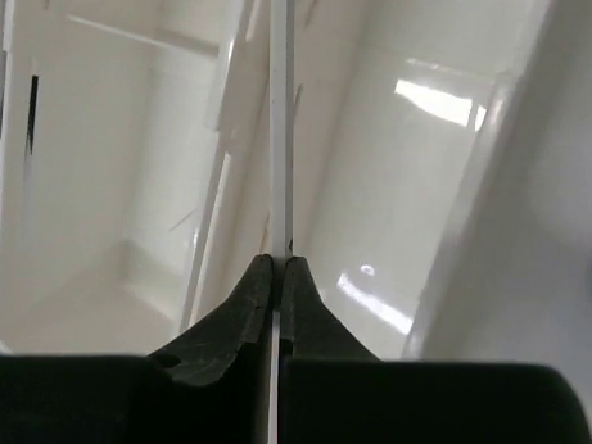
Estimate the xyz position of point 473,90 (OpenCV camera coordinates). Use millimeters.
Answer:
(81, -60, 226)

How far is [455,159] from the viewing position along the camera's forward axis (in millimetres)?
236

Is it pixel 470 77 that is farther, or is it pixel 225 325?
pixel 470 77

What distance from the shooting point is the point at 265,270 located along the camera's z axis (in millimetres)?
128

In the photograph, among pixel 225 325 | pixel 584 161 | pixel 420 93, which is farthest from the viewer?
pixel 420 93

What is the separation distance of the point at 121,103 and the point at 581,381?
28.4 cm

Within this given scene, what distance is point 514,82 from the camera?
0.217 m

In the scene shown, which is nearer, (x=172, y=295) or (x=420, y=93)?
(x=420, y=93)

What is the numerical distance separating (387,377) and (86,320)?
32.8 centimetres

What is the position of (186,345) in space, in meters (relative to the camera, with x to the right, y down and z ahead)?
(-0.018, 0.020, 0.082)

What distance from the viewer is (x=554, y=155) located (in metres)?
0.215

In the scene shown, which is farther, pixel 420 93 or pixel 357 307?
pixel 357 307

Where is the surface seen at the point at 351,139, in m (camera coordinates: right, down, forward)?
(0.029, -0.043, 0.260)

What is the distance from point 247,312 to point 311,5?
204mm

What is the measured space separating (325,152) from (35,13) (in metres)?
0.164

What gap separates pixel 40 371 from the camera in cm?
3.4

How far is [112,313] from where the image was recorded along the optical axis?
33.6 centimetres

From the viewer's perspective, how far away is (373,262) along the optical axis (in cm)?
26.6

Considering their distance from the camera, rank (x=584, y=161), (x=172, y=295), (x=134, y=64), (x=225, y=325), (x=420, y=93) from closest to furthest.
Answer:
(x=225, y=325) → (x=584, y=161) → (x=420, y=93) → (x=134, y=64) → (x=172, y=295)

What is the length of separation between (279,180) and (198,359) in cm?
7.4

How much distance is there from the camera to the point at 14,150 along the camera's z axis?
0.271 m

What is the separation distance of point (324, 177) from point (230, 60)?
95 millimetres

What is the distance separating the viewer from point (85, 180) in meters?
0.309
